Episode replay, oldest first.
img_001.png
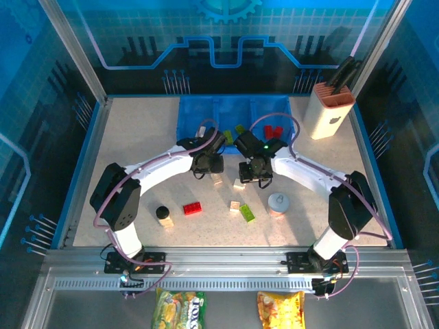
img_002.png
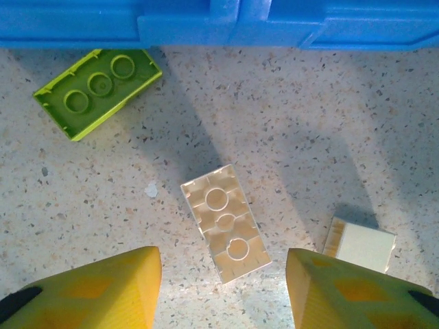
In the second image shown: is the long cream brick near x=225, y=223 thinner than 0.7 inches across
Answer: No
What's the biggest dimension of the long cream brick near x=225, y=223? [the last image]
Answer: 2.5 inches
